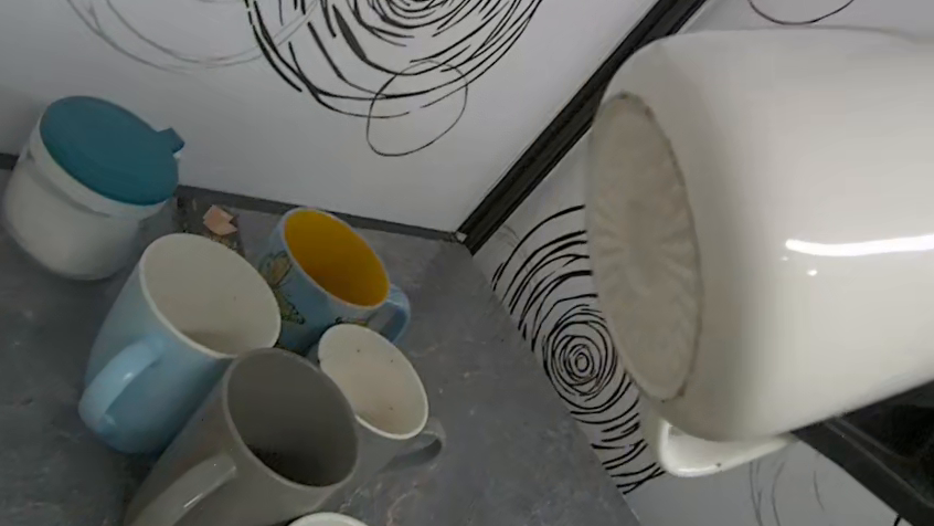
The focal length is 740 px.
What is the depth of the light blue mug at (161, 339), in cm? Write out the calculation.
Real size ~ 12.1 cm
Edge pixels: (81, 417), (245, 261)
Apparent size = sqrt((245 - 81)**2 + (417 - 261)**2) = 226 px
Depth = focal length * real size / apparent size = 740 * 12.1 / 226 = 39.6 cm
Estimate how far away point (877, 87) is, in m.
0.156
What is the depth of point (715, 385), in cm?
16.1
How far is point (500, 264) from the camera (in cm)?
96.8
